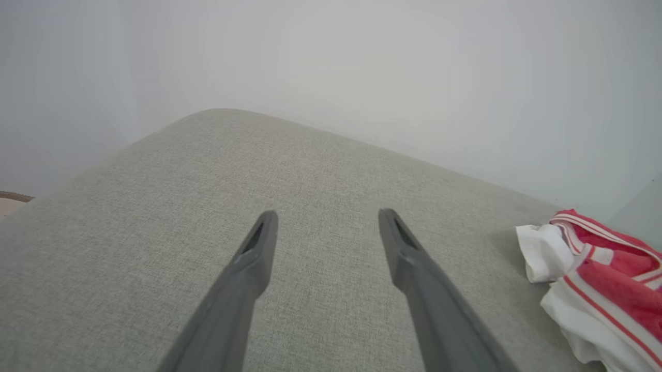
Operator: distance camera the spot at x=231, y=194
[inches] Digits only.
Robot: 10.5
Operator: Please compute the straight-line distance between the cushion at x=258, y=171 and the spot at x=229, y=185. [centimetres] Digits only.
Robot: 4.0
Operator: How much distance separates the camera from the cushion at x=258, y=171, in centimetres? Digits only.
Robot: 30.7
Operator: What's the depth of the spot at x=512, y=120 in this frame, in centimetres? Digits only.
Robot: 55.5
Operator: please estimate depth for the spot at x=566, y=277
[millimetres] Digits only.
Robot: 197
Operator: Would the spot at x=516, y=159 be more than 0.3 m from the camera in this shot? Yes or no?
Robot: yes
